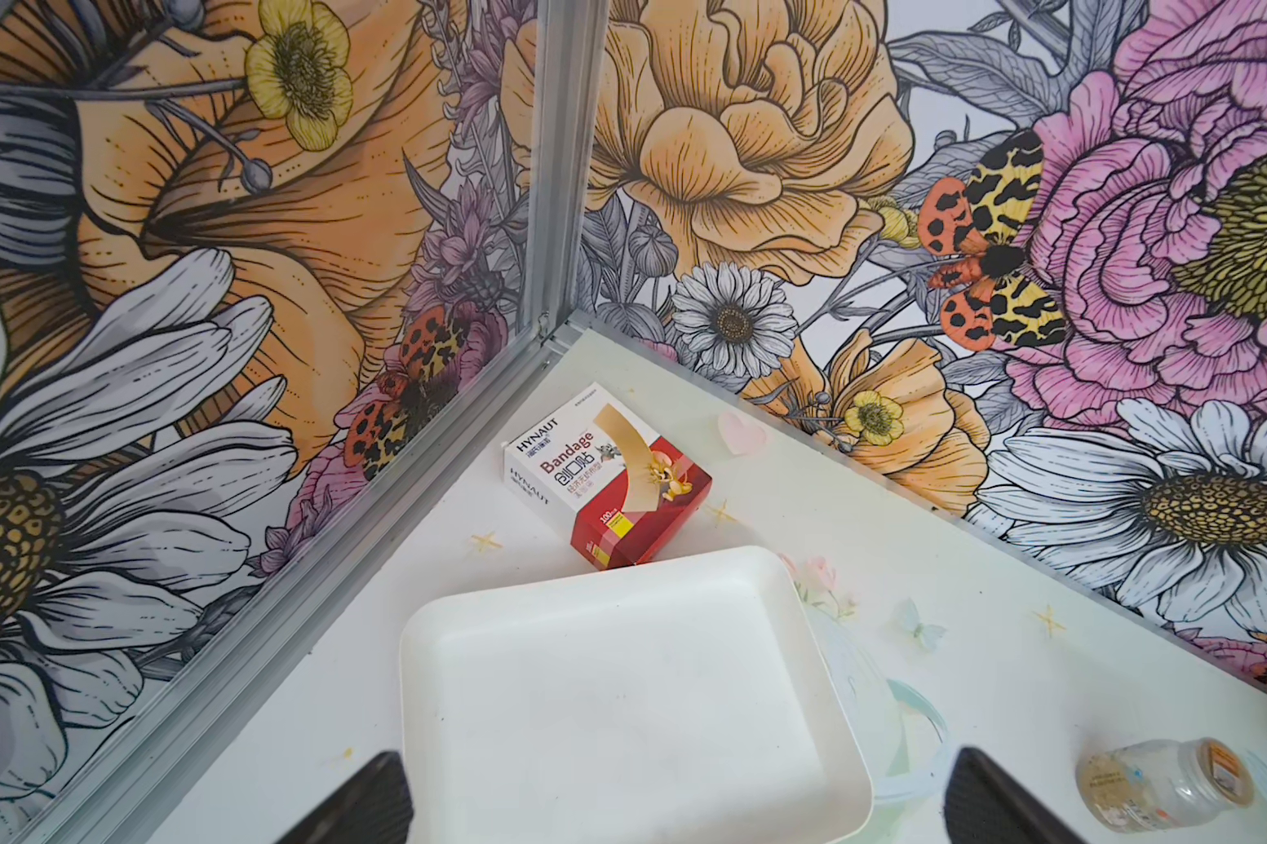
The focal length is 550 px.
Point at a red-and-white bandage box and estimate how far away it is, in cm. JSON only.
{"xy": [595, 470], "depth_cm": 42.3}
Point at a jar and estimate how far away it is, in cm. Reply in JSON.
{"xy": [1155, 783], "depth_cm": 38.4}
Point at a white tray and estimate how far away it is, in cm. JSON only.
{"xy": [633, 752], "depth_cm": 35.8}
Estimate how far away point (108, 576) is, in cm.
28.2
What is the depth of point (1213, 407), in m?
0.426
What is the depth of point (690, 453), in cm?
52.0
